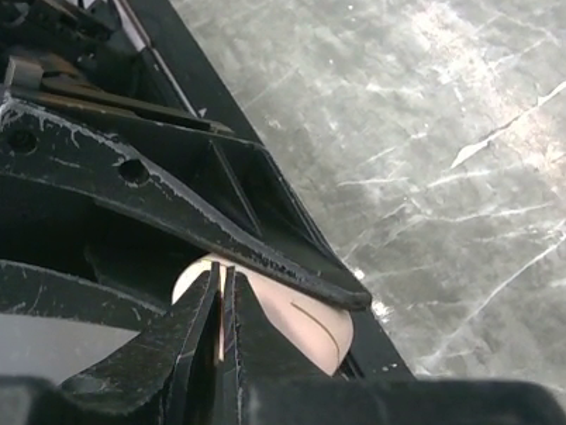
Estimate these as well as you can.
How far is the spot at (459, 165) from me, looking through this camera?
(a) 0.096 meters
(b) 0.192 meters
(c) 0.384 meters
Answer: (c) 0.384 meters
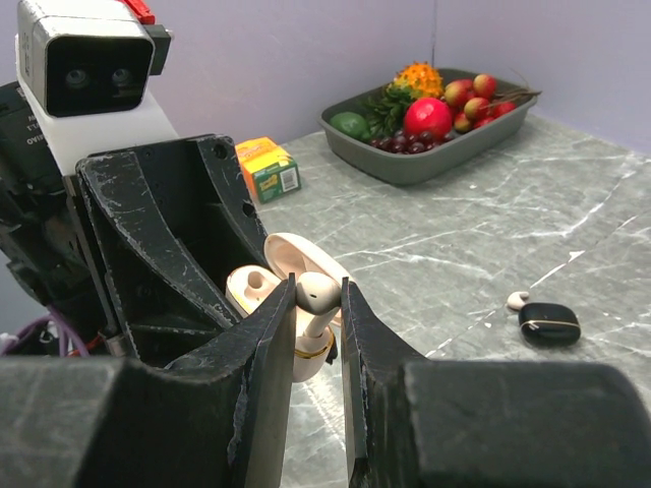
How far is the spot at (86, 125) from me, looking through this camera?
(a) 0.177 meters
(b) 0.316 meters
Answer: (a) 0.177 meters
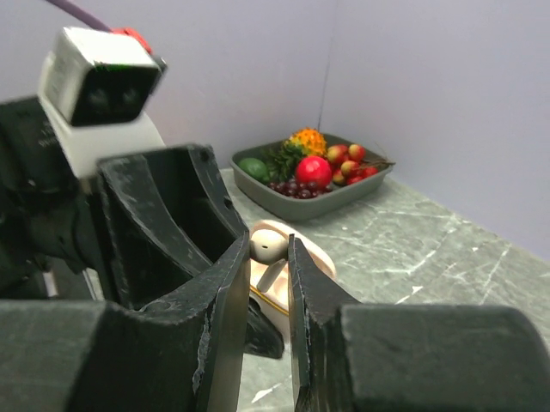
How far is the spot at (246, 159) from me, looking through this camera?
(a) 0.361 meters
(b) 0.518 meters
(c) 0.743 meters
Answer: (c) 0.743 meters
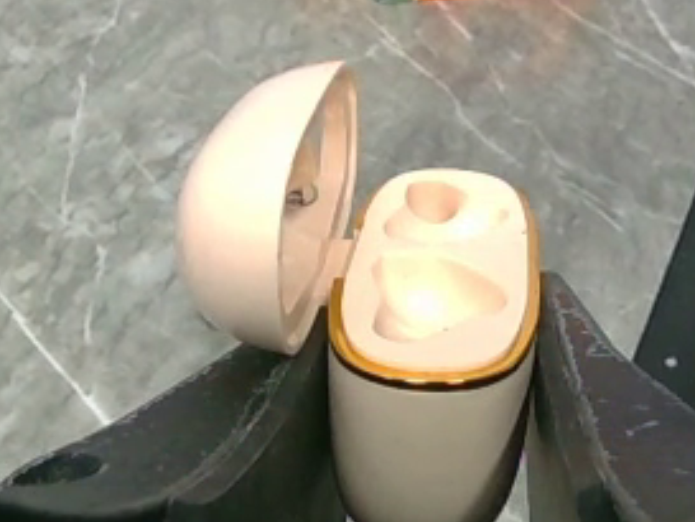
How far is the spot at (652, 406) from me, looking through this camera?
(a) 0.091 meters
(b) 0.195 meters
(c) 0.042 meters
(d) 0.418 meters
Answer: (a) 0.091 meters
